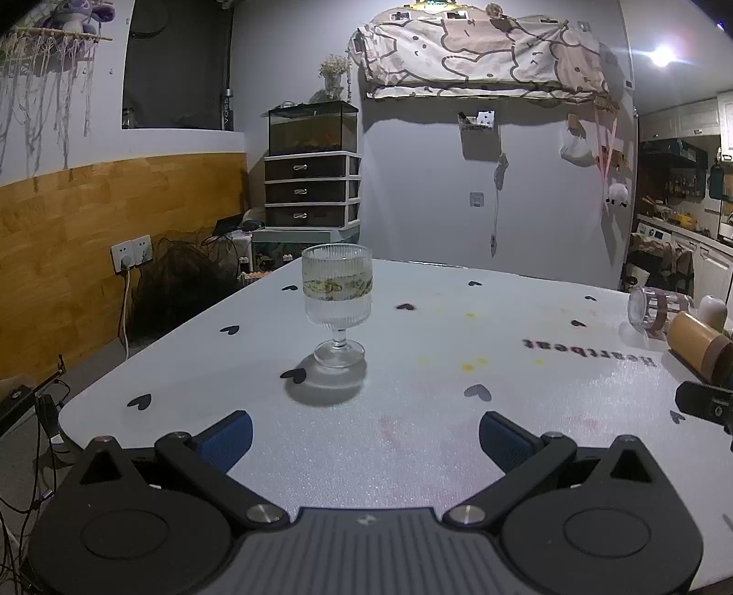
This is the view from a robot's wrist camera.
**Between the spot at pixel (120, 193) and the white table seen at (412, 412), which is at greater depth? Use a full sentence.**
In terms of distance to the camera, between the spot at pixel (120, 193) and the white table seen at (412, 412) the larger belongs to the spot at pixel (120, 193).

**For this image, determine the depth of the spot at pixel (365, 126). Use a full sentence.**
From the viewpoint of this photo, the spot at pixel (365, 126) is 1.223 m away.

